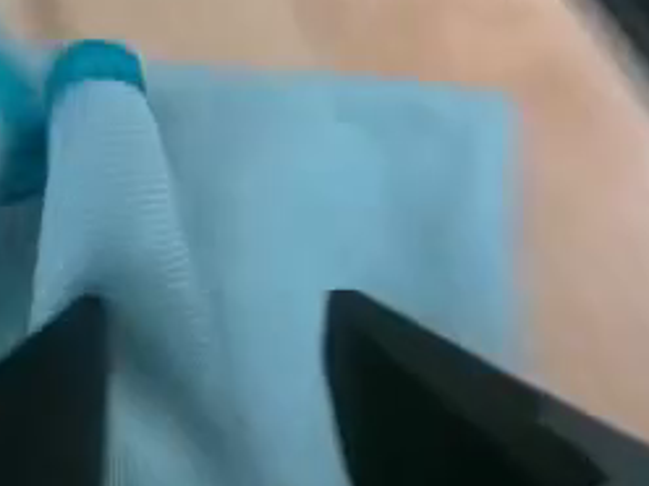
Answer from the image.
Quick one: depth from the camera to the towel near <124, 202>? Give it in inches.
4.6 inches
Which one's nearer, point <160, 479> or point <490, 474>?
Point <490, 474>
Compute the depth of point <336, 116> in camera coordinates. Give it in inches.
6.2 inches
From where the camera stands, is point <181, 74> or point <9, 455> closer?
Point <9, 455>
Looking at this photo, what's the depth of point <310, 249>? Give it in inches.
5.7 inches
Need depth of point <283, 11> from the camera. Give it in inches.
6.8 inches
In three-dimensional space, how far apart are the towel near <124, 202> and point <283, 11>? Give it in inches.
2.8 inches
